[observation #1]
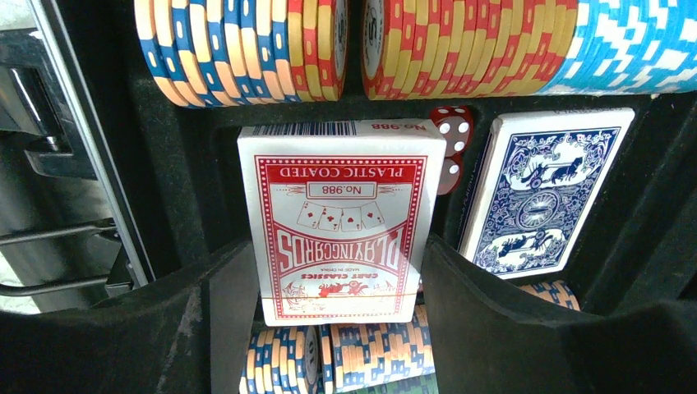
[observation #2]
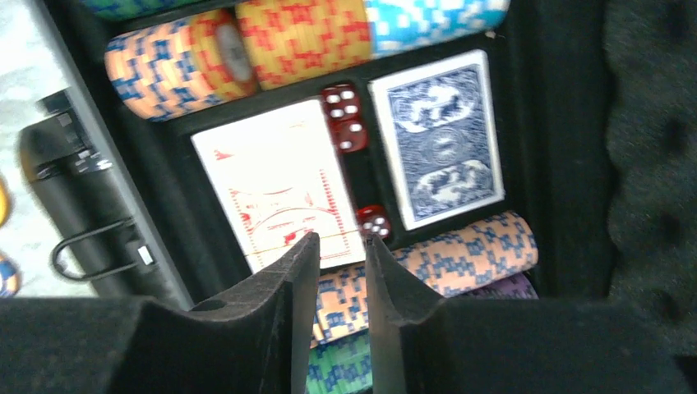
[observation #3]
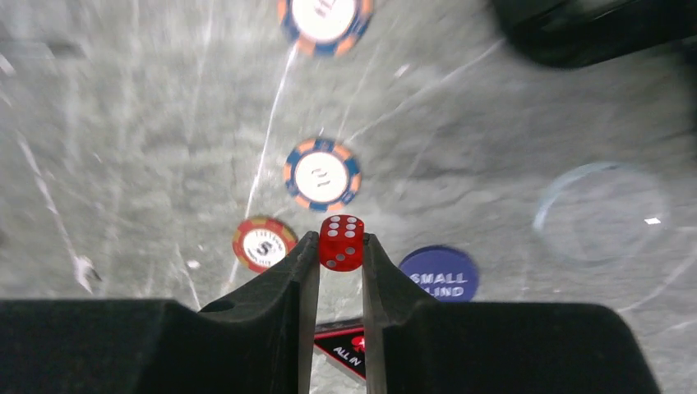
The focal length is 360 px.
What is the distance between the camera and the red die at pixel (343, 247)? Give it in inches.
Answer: Estimated at 4.9 in.
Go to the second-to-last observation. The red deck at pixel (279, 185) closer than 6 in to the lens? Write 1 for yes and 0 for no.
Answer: 0
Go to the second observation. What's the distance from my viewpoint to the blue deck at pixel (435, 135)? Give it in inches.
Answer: 7.9 in, roughly.
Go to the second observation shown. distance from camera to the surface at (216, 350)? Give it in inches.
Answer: Its depth is about 1.9 in.
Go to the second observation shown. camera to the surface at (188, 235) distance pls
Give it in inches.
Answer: About 7.0 in.
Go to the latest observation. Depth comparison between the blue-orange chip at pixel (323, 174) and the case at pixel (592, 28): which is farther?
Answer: The blue-orange chip.
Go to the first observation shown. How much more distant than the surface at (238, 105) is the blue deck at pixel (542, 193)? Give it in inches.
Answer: By about 2.2 in.
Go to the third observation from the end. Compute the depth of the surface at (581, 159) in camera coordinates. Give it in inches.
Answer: The surface at (581, 159) sits about 6.0 in away.
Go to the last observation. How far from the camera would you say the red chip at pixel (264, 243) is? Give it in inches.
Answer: Estimated at 8.2 in.
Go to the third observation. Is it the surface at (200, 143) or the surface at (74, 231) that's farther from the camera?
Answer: That's the surface at (74, 231).
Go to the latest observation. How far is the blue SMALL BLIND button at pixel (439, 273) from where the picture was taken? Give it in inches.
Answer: The depth is 8.0 in.
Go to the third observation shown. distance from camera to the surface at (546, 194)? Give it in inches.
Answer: Estimated at 7.1 in.
